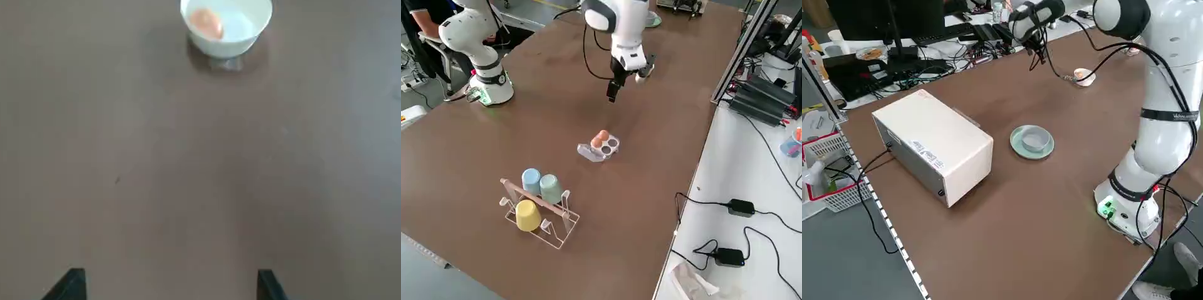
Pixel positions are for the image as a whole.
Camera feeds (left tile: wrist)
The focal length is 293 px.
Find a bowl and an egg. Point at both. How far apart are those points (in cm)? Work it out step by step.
Bowl: pixel (226, 24), depth ~ 40.6 cm
Egg: pixel (207, 22), depth ~ 38.5 cm
Gap in the image plane ~ 2.9 cm
Depth gap = 40.6 - 38.5 = 2.1 cm
Distance = sqrt(gap in the image plane**2 + depth gap**2) = sqrt(2.9**2 + 2.1**2) = 3.6 cm
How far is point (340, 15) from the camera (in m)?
0.428
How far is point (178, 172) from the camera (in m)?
0.363
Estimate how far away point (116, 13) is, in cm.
41.8
